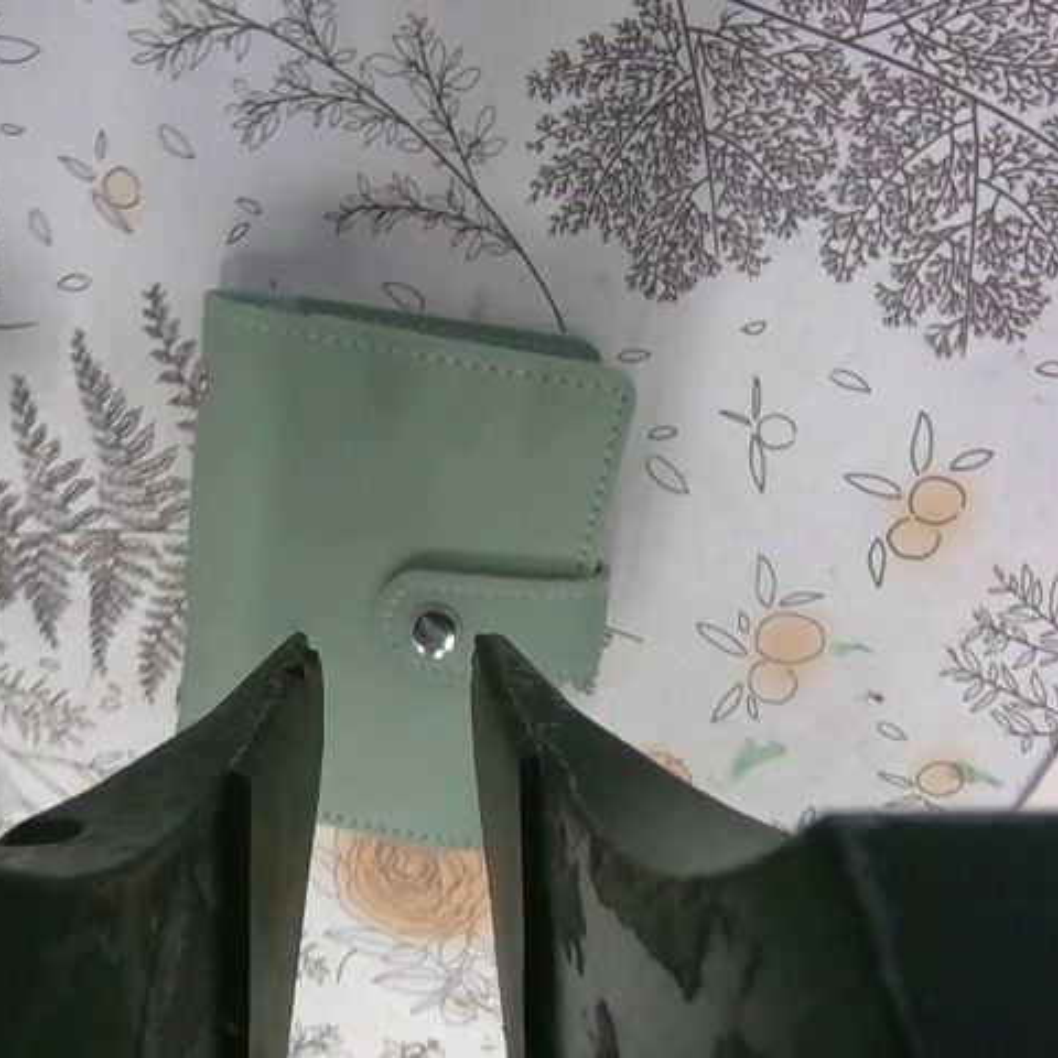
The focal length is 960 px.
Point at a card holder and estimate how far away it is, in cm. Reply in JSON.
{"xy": [395, 486], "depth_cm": 17.3}
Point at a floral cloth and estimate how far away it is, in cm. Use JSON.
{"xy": [893, 223], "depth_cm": 15.9}
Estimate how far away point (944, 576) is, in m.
0.18
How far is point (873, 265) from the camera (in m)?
0.16
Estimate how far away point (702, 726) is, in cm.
19.5
